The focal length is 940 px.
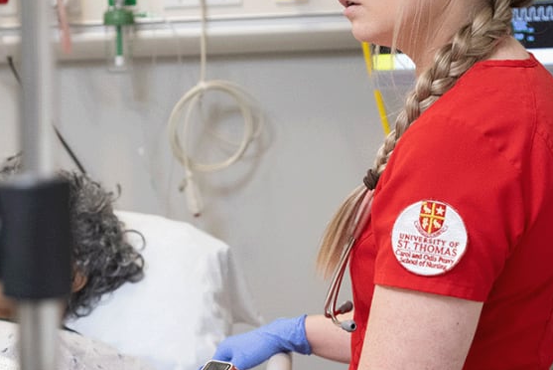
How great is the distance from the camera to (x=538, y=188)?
985 millimetres

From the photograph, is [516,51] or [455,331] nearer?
[455,331]

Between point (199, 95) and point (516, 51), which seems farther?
point (199, 95)

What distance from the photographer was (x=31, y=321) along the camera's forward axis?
1.59 ft

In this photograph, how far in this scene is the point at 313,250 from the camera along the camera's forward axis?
2606 millimetres

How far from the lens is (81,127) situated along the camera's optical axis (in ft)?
8.45

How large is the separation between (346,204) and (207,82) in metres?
1.39

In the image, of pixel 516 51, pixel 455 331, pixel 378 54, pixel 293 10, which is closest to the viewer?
pixel 455 331

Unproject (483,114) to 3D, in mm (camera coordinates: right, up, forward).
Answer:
(214, 72, 984)

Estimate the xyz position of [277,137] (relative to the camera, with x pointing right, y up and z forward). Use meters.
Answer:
(0.00, 0.13, 2.58)

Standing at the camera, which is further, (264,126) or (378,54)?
(264,126)

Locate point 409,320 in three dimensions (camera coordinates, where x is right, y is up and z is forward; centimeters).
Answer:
(13, -13, 93)

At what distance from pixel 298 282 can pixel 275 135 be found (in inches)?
16.3

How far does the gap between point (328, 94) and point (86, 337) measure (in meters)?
1.02

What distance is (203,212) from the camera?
259 cm

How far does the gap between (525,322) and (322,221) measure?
5.22ft

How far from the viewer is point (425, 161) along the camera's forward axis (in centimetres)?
95

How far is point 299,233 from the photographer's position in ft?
8.57

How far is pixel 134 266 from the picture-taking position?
2.11 m

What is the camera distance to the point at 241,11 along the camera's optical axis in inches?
94.2

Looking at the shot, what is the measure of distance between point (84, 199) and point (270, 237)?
652 millimetres

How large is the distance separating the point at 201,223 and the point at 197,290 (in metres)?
0.49

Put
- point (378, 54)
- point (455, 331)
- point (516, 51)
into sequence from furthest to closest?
point (378, 54) > point (516, 51) > point (455, 331)
